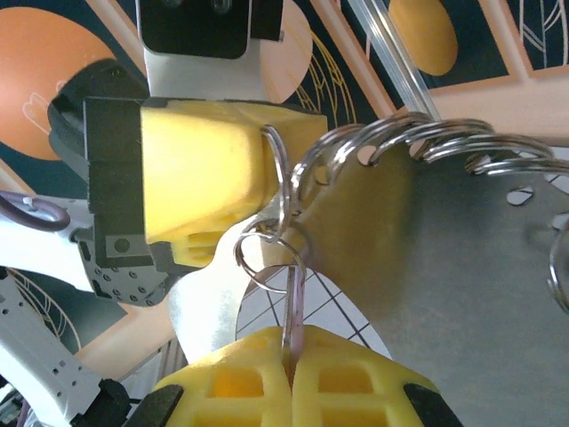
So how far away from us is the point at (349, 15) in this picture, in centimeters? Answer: ~71.0 cm
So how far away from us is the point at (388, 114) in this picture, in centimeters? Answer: ~77.7 cm
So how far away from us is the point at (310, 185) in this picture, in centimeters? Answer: ~8.3 cm
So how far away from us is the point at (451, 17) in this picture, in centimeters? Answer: ~56.3 cm
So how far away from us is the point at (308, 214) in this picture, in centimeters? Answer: ~8.6 cm
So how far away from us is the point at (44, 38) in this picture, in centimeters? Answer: ~61.7 cm
